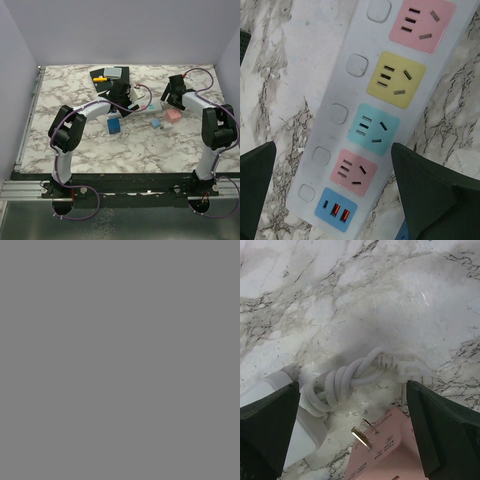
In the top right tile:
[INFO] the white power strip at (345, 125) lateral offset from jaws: 1.0 centimeters right
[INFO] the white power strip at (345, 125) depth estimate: 16.3 centimeters
